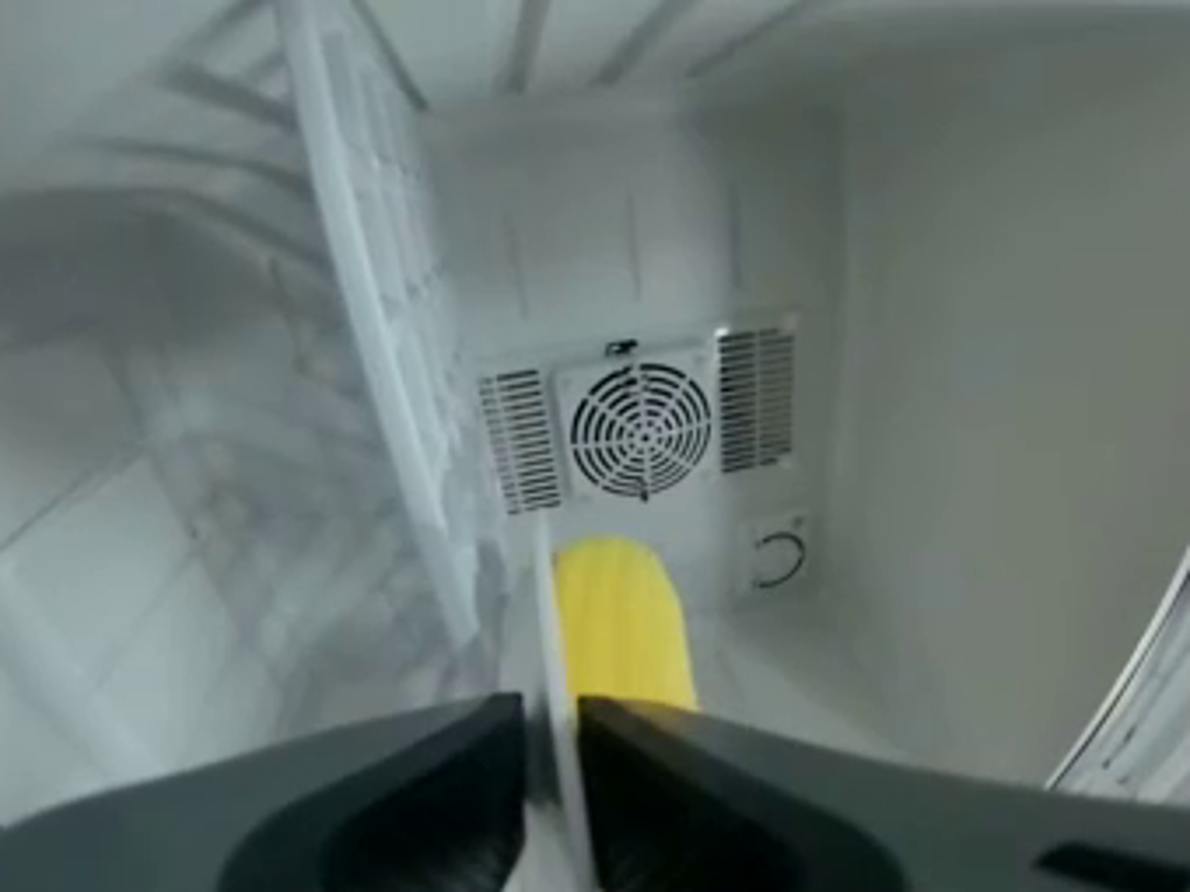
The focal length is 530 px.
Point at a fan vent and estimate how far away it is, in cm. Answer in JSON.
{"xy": [757, 358], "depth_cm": 29.1}
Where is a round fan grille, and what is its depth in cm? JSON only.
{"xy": [642, 432], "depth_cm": 29.3}
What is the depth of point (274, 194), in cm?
22.2
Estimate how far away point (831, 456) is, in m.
0.322
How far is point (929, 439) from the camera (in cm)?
24.1
